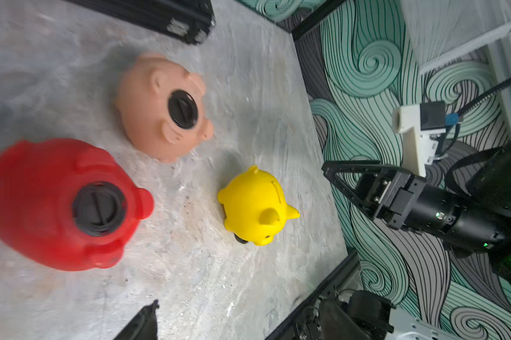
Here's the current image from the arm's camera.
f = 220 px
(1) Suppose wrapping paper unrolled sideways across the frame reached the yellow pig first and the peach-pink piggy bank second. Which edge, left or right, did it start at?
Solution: Right
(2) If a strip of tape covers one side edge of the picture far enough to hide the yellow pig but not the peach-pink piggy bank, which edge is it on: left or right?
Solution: Right
